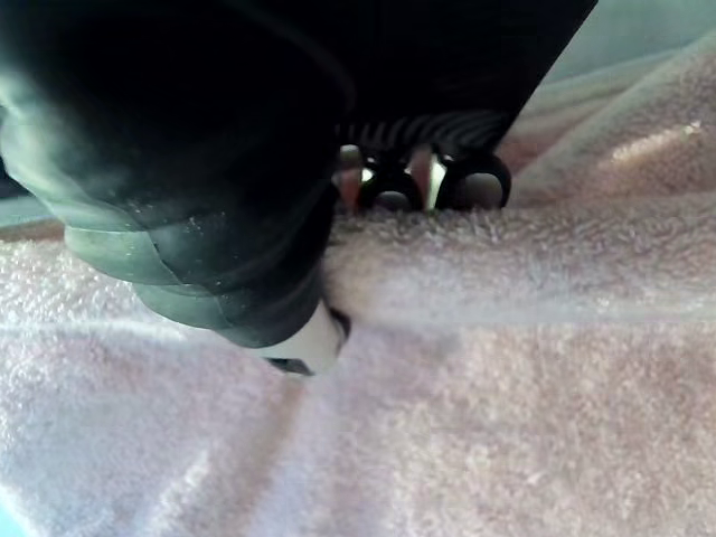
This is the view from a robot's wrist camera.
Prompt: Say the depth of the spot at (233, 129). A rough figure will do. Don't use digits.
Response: Forty-six millimetres

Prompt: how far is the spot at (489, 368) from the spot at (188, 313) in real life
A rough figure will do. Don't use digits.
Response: Ninety-four millimetres

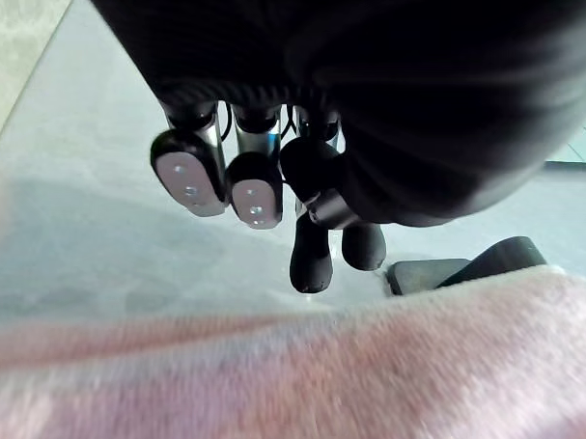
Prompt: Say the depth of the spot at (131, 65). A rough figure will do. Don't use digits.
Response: Two hundred twenty-three millimetres

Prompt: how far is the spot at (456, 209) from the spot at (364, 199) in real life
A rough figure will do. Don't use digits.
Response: Twenty-two millimetres

